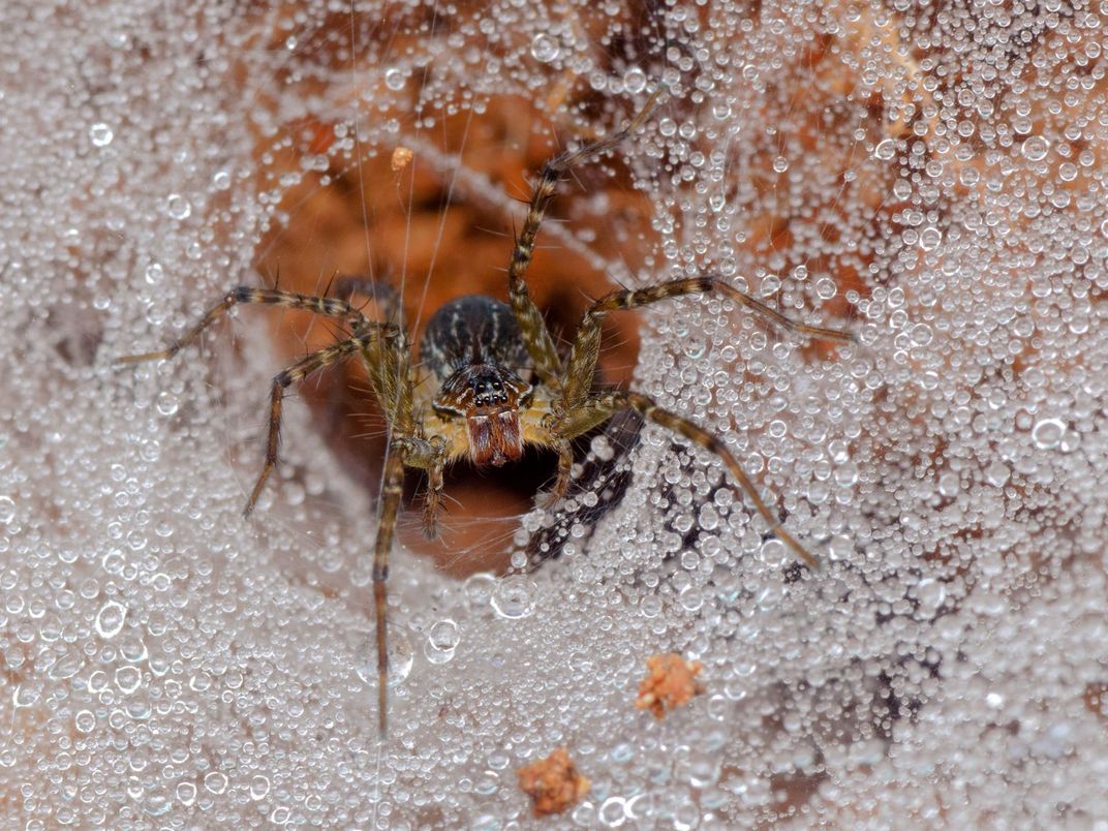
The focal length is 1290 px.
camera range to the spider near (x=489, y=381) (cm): 4.0
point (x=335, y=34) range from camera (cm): 4.0
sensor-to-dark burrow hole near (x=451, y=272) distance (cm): 4.5
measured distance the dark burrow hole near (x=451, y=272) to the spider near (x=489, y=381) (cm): 0.7
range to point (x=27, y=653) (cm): 3.6
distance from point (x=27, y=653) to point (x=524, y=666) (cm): 1.4
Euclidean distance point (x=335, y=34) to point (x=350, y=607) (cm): 1.7
